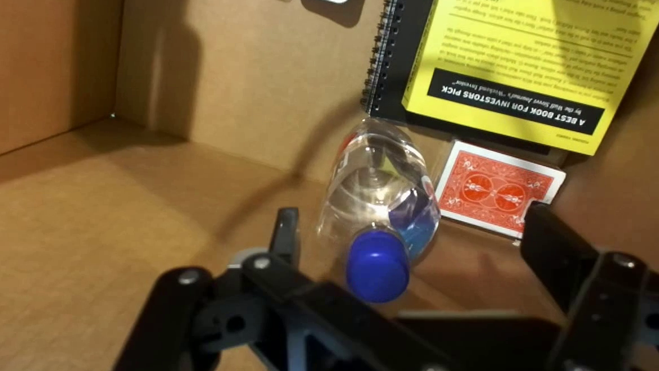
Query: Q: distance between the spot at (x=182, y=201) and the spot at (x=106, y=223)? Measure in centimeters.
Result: 5.1cm
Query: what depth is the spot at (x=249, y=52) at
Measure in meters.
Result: 0.322m
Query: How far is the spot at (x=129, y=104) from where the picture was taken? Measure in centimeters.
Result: 34.7cm
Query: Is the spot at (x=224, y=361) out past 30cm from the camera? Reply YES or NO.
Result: NO
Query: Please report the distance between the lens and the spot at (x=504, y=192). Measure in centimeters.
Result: 32.6cm
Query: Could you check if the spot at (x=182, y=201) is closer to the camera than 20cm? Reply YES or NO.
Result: NO
